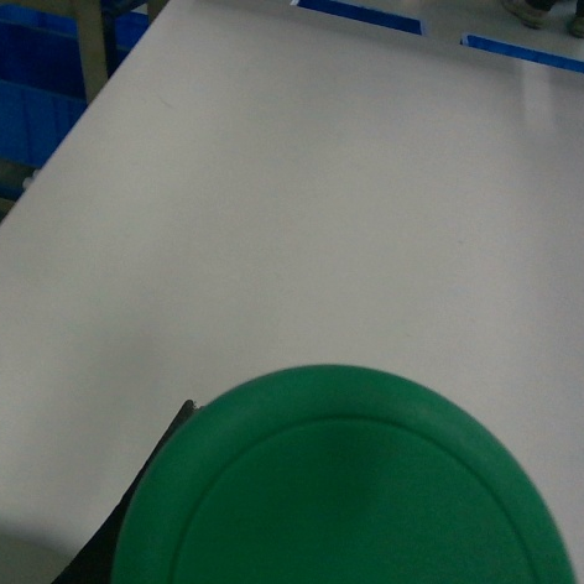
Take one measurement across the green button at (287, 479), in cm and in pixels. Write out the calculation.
Physical size ≈ 6.0 cm
Opposite edges: (139, 479), (530, 479)
Size in the image = 530 - 139 = 391 px
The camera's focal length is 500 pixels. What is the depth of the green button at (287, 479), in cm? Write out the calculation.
Depth = focal length × physical size / size in the image = 500 × 6.0 / 391 = 7.7 cm
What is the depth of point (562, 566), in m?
0.07
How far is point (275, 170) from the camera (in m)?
0.34
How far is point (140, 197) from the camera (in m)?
0.31
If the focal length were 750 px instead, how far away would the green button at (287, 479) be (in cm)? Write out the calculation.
Depth = focal length × physical size / size in the image = 750 × 6.0 / 391 = 11.5 cm
